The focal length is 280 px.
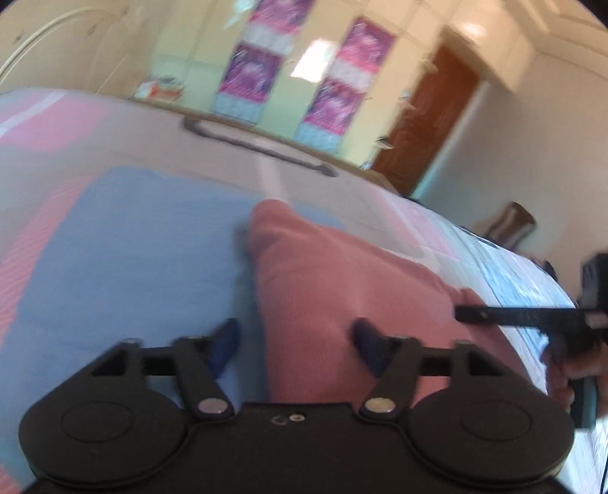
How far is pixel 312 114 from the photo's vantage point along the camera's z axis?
2110 millimetres

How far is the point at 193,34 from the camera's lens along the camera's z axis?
4.770ft

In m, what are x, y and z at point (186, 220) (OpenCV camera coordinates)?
(-0.080, -0.027, 0.189)

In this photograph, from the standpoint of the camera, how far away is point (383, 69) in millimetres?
1905

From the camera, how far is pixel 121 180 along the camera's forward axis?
187 mm

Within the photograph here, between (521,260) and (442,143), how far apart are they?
288.1 centimetres

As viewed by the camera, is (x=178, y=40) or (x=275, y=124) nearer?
(x=178, y=40)

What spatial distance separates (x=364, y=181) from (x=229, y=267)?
0.333 meters

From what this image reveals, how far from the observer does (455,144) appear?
9.545 feet

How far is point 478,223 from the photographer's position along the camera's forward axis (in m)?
2.549

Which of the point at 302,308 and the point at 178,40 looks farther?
the point at 178,40

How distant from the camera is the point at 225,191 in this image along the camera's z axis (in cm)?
23.9

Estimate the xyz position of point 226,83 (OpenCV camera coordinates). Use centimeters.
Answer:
(-55.4, -133.0, 179.4)

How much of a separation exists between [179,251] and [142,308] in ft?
0.162

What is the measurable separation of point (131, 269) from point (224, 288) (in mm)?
56

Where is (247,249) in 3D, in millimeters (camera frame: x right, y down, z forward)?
(-36, -7, 195)

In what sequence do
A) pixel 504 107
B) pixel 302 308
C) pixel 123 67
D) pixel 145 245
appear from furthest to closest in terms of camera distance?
1. pixel 504 107
2. pixel 123 67
3. pixel 145 245
4. pixel 302 308

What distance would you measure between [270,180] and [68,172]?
20.4 centimetres

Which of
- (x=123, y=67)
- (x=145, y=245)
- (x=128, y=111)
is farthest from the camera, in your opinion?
(x=123, y=67)

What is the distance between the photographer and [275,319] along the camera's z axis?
0.129 meters

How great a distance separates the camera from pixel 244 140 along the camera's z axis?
0.352 meters

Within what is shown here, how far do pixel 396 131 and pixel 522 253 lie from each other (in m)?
1.851

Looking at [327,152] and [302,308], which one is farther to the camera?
[327,152]
